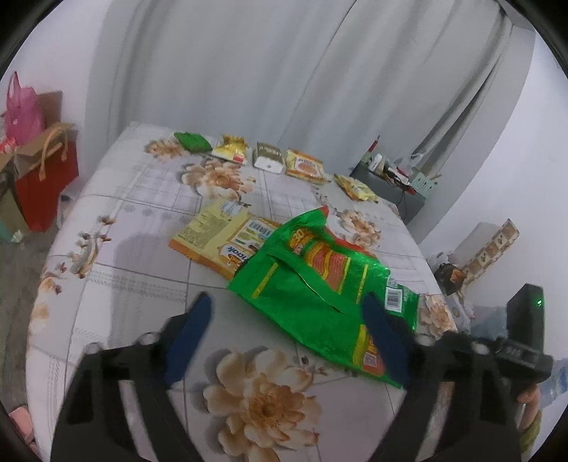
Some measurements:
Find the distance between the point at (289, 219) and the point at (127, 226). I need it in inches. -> About 8.8 in.
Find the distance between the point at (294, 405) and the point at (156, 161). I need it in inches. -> About 14.9 in.
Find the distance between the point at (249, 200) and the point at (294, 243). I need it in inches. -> About 4.3 in.
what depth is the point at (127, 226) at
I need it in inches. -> About 7.7 in.
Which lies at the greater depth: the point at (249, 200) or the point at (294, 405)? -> The point at (249, 200).
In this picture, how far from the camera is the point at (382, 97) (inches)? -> About 33.3 in.
